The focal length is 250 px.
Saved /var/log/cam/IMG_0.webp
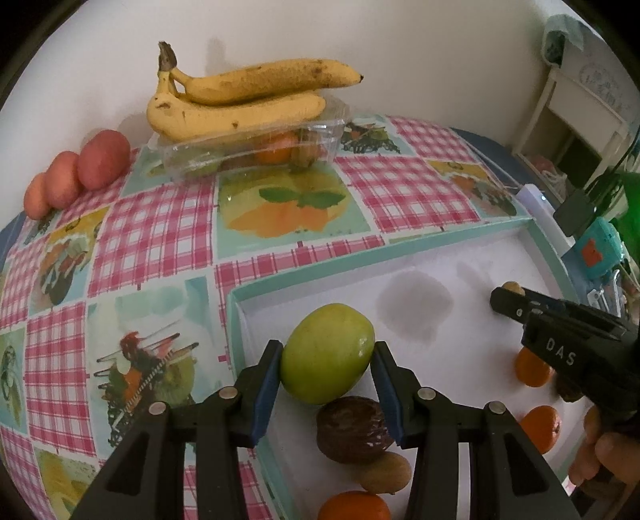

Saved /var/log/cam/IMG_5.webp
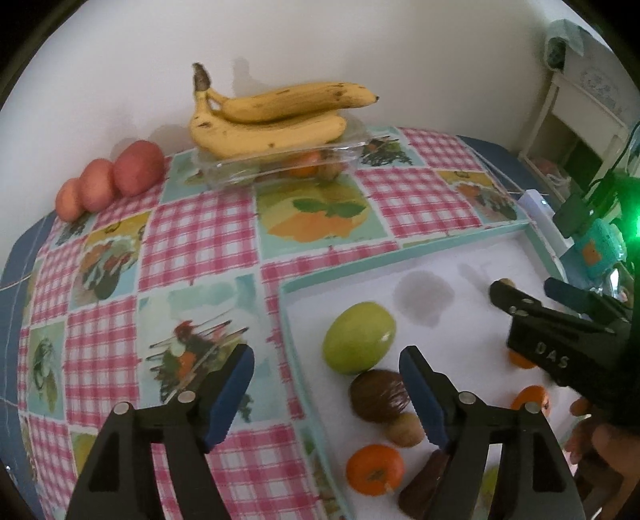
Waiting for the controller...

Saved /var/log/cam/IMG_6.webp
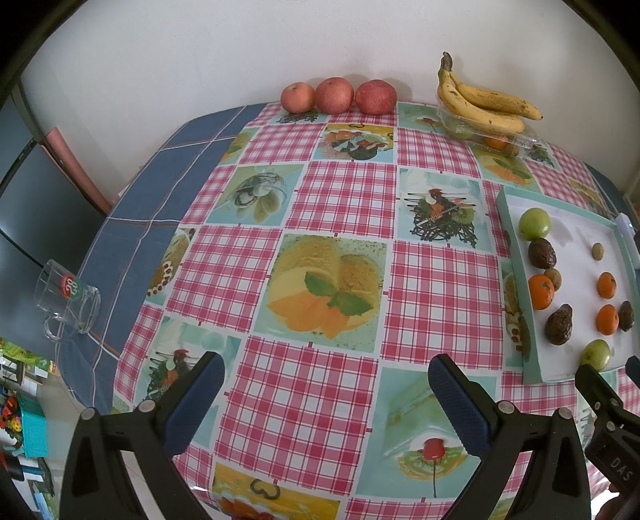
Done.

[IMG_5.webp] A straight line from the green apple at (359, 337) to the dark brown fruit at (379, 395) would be 0.036 m long.
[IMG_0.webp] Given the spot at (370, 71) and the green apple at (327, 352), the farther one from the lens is the spot at (370, 71).
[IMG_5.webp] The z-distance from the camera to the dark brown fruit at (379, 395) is 0.126 m.
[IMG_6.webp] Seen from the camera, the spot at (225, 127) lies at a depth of 0.419 m.
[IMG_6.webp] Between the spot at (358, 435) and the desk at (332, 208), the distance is 0.228 m.
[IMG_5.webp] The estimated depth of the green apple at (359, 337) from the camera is 0.135 m.
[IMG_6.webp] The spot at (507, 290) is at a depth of 0.198 m.
